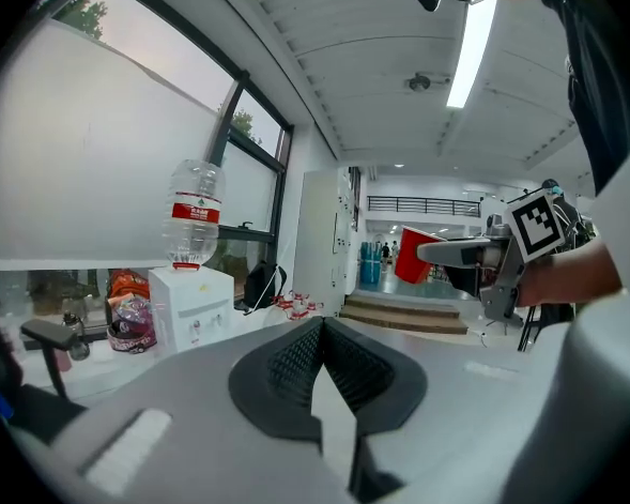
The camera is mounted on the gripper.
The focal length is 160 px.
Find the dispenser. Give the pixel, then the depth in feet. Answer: (x=191, y=305), 1.6 ft
